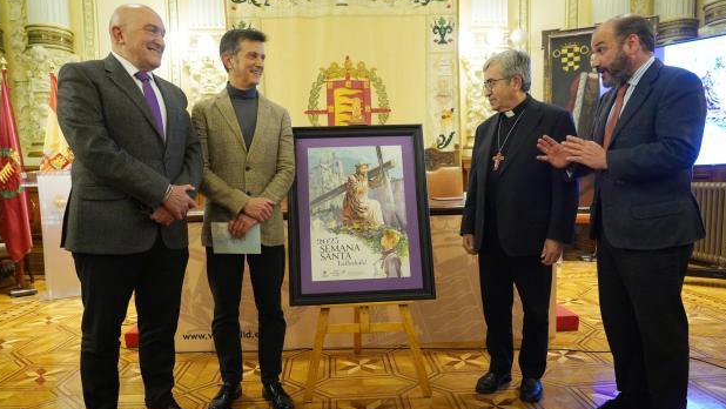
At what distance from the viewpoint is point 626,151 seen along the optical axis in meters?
1.74

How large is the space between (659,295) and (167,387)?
77.5 inches

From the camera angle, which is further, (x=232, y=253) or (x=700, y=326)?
(x=700, y=326)

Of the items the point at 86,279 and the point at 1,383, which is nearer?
the point at 86,279

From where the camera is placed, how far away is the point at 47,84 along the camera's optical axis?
5.64 metres

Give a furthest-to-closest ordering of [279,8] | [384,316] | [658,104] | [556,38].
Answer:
[556,38] > [279,8] > [384,316] > [658,104]

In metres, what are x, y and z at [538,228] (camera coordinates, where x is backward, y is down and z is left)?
(-2.13, 0.10, -0.76)

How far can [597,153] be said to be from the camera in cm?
184

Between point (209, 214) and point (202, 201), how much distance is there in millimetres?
2100

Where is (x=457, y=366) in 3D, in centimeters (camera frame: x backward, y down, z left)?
(-277, 91, -54)

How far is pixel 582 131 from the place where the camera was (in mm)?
5534

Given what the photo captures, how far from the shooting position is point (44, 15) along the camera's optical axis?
5.61 m

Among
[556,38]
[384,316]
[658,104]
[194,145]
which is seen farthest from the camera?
[556,38]

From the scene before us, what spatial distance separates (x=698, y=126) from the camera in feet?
5.56

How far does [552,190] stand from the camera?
6.97ft

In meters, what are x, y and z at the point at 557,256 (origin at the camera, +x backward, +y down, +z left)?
(-2.11, 0.22, -0.83)

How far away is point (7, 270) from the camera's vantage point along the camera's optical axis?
223 inches

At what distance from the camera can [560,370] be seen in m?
2.68

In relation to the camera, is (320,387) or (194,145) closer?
(194,145)

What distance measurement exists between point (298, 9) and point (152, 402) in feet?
11.1

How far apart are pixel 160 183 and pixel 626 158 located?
168 cm

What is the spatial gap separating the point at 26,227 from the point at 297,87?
3.10 meters

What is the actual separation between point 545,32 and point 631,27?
15.1ft
